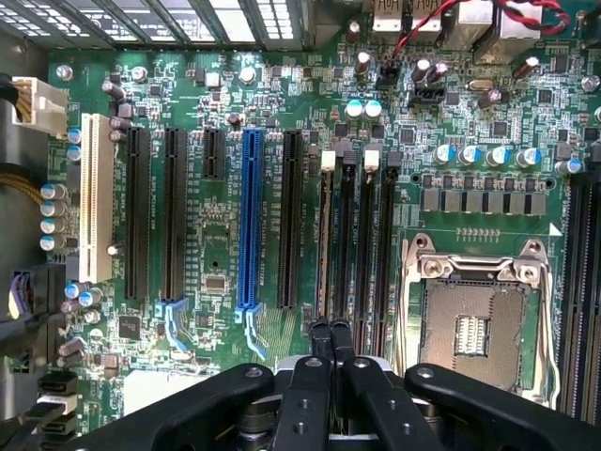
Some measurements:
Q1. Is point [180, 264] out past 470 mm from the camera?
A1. Nope.

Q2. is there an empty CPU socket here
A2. Yep.

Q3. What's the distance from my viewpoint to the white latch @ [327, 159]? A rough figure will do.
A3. 171 mm.

